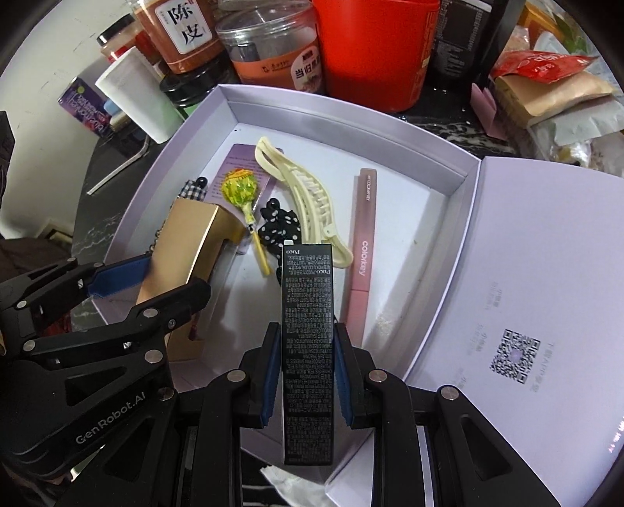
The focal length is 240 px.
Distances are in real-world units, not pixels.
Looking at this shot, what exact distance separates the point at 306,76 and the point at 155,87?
0.546 feet

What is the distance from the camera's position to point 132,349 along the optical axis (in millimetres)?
72

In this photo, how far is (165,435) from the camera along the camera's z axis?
1.80 inches

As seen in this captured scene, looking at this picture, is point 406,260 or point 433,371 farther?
point 406,260

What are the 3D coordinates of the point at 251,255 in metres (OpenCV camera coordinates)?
(-0.042, -0.008, 0.179)

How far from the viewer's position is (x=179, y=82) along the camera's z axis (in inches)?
5.78

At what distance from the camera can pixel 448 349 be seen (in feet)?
0.292

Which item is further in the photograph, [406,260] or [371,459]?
[406,260]

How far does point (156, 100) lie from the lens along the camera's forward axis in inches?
7.03

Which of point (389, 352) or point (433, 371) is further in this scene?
point (389, 352)

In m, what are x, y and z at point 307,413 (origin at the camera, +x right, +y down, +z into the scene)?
(0.000, 0.067, 0.095)

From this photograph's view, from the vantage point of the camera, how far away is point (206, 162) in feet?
0.659

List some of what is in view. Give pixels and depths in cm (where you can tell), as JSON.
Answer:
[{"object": "pink tube", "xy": [362, 257], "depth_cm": 15.4}, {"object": "tall black carton", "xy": [308, 351], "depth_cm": 10.4}, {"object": "red container", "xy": [374, 51]}]

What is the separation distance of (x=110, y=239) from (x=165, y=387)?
255mm

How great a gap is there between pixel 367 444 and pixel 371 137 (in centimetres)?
19.3

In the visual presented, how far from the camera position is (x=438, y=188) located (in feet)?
0.532

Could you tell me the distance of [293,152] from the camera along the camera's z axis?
0.628 feet

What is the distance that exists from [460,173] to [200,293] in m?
0.185
